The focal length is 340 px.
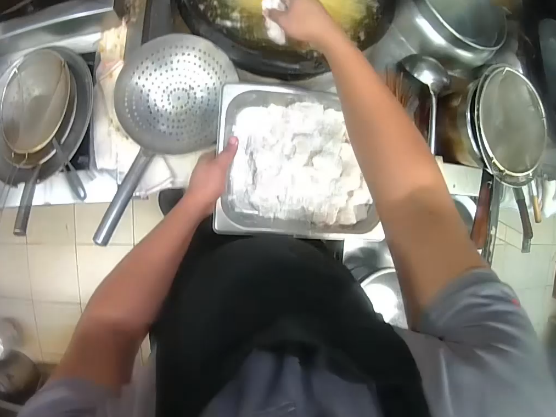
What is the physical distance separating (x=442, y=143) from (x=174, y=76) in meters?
0.647

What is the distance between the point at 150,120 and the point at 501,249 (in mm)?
1994

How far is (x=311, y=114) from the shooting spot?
2.086 ft

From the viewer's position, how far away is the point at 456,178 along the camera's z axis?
79.3 cm

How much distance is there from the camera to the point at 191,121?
695 mm

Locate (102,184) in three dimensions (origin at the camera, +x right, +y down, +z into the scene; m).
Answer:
(-0.400, -0.062, 0.703)

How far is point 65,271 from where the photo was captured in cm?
134.8

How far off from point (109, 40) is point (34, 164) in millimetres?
348

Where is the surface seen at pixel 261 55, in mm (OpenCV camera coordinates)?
(-25, -293, 596)

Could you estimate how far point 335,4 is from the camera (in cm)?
59.5

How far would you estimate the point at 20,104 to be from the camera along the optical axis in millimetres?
614

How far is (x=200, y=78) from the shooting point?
2.256ft

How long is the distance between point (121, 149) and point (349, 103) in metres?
0.481

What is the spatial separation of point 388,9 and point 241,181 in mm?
494

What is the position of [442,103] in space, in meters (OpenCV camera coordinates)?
(0.419, -0.269, 0.751)

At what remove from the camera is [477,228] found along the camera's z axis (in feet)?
1.905

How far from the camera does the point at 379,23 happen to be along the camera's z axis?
24.13 inches

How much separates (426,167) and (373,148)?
2.85 inches
